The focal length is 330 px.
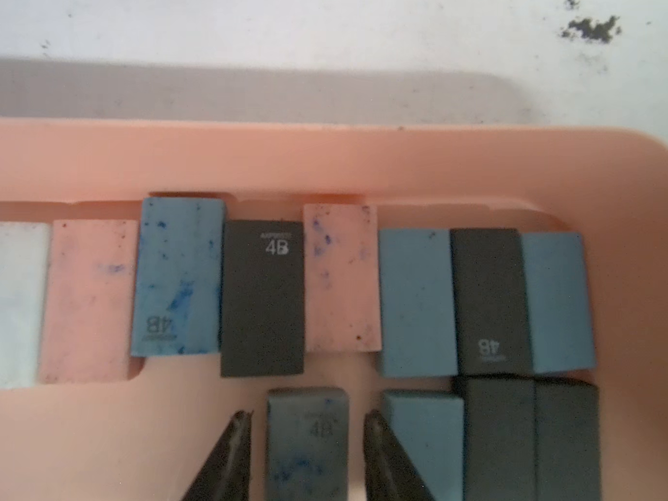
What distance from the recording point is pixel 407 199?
118 mm

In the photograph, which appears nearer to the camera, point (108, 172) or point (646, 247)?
point (108, 172)

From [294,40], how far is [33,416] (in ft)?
0.47

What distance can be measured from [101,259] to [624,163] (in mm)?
154

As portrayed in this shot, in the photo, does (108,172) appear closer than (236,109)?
Yes

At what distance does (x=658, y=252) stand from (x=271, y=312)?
0.12 m

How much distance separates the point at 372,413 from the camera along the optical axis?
95mm

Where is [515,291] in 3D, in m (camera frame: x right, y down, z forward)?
(0.061, 0.013, 0.116)

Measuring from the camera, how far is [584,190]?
0.11m

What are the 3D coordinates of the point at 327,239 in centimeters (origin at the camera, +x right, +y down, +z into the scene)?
(-0.3, -0.3, 10.6)

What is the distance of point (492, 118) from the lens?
134mm

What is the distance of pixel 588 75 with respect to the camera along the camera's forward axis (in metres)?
0.14

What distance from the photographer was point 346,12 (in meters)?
0.13

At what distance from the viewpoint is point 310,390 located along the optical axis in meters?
0.10

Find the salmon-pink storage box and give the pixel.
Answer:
[197, 156]

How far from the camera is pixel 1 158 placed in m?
0.07

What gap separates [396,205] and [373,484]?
0.08 metres

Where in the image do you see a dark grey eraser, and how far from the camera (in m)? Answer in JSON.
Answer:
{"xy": [308, 459], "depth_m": 0.092}
